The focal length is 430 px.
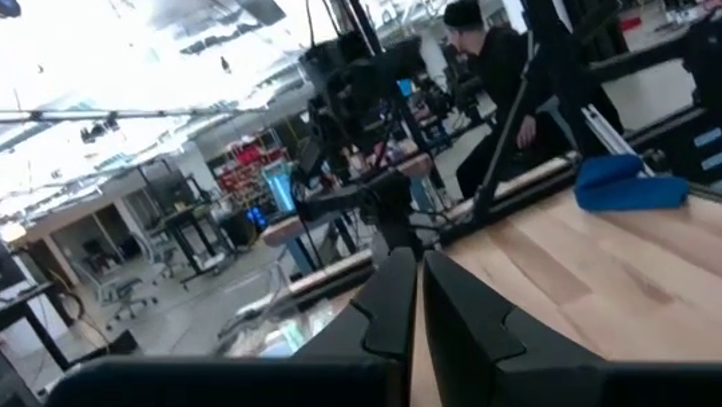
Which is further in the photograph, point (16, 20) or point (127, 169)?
point (127, 169)

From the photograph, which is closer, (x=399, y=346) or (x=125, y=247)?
(x=399, y=346)

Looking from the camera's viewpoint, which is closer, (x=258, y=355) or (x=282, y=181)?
(x=258, y=355)

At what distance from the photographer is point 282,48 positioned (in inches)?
206.22

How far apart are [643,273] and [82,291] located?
5.596 m

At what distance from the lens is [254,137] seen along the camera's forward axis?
17.764ft

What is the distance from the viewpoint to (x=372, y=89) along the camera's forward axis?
58.3 centimetres

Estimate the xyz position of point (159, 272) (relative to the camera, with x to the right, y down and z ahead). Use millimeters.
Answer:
(-2481, 851, 5464)

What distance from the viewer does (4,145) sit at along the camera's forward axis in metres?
4.587

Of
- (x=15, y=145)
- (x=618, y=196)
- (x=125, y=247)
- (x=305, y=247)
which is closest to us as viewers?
(x=618, y=196)

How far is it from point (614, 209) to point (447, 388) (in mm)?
585

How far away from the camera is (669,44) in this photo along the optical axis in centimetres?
67.9

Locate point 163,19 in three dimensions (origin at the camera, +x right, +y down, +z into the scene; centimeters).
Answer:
(-210.9, -197.1, 470.2)

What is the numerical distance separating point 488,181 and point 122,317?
17.507 feet

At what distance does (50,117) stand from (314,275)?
488.0 centimetres

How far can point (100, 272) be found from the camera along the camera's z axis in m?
5.074

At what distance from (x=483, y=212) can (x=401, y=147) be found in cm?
135.9

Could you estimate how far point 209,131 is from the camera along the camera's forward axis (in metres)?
5.378

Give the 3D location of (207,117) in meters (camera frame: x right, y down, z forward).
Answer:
(-1.856, -1.050, 5.347)

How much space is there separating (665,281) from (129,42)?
17.719 ft

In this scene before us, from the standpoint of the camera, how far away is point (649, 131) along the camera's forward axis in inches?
28.16

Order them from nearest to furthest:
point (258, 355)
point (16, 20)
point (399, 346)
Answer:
point (399, 346) < point (258, 355) < point (16, 20)

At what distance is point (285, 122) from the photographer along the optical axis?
17.710 feet
